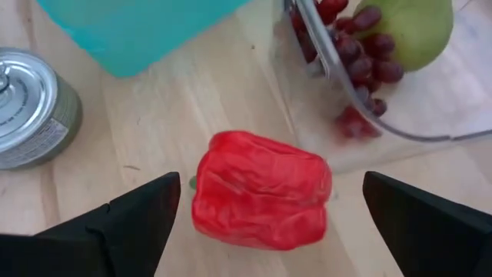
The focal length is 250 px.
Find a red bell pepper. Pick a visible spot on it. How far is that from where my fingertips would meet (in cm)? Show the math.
Where the fingertips would meet: at (271, 181), depth ≈ 10.9 cm
Red bell pepper: at (261, 201), depth ≈ 12.5 cm
Ahead = object depth - fingertip depth = 12.5 - 10.9 = 1.6 cm
Right of the fingertips ≈ -0.3 cm
Down from the fingertips ≈ 1.3 cm
Straight-line distance = √(ahead² + right² + down²) = √(1.6² + (-0.3)² + 1.3²) = 2.1 cm
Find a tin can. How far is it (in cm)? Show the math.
Position in the image: (31, 108)
Edges: (41, 58), (41, 163)
Span in the image = 163 - 58 = 105 px
Actual span ≈ 7.6 cm
Distance from the camera = focal length × actual span / span in the image = 250 × 7.6 / 105 = 18.1 cm
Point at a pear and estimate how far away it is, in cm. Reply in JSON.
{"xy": [419, 28], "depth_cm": 17.8}
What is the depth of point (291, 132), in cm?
21.1
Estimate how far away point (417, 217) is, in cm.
7.6
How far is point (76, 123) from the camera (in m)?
0.193
